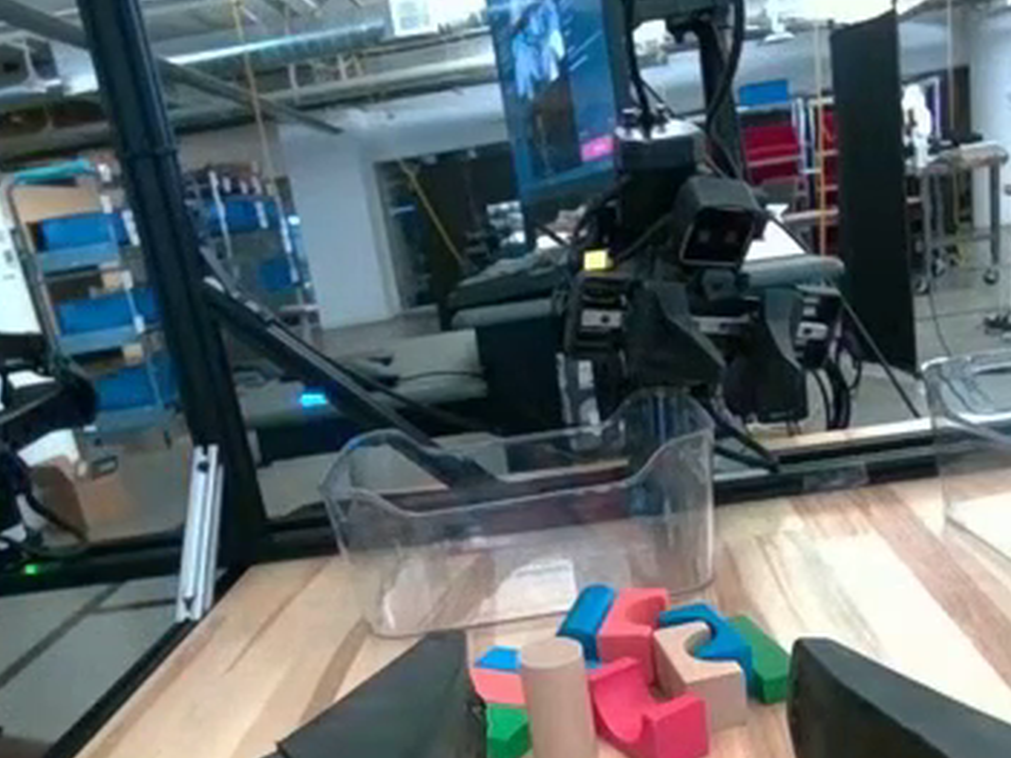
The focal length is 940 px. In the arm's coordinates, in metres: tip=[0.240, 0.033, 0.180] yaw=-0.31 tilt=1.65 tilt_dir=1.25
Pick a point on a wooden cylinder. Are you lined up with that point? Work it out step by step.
Wooden cylinder: pixel (554, 678)
Spot straight below the gripper: below the picture
Error right in the picture ≈ -0.026 m
Error up in the picture ≈ 0.265 m
Picture right, in the arm's axes = (cos(yaw), sin(yaw)) = (cos(-0.31), sin(-0.31)) = (0.952, -0.305)
Picture up, in the arm's axes = (-sin(yaw), cos(yaw)) = (0.305, 0.952)
Move = error right × picture right + error up × picture up = -0.026 × (0.952, -0.305) + 0.265 × (0.305, 0.952) = (0.056, 0.260) m
Target = tip + move = (0.240, 0.033) + (0.056, 0.260) = (0.296, 0.293) m
Distance to move = √(0.056² + 0.260²) = 0.266 m
Lined up (within 0.02 m)? 0.266 ≥ 0.02, so no
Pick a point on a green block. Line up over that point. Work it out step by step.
Green block: pixel (767, 652)
Spot straight below the gripper: below the picture
Error right in the picture ≈ 0.078 m
Error up in the picture ≈ 0.331 m
Picture right, in the arm's axes = (cos(yaw), sin(yaw)) = (cos(-0.31), sin(-0.31)) = (0.952, -0.305)
Picture up, in the arm's axes = (-sin(yaw), cos(yaw)) = (0.305, 0.952)
Move = error right × picture right + error up × picture up = 0.078 × (0.952, -0.305) + 0.331 × (0.305, 0.952) = (0.175, 0.291) m
Target = tip + move = (0.240, 0.033) + (0.175, 0.291) = (0.415, 0.324) m
Distance to move = √(0.175² + 0.291²) = 0.340 m
Lined up already (within 0.02 m)? 0.340 ≥ 0.02, so no
